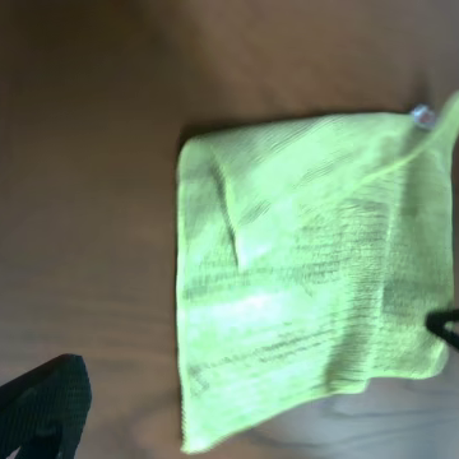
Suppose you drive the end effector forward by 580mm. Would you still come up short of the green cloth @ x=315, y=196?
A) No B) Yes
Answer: A)
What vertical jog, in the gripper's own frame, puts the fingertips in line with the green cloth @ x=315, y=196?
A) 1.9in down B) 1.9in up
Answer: A)
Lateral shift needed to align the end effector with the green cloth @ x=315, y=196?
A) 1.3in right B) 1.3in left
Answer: A)
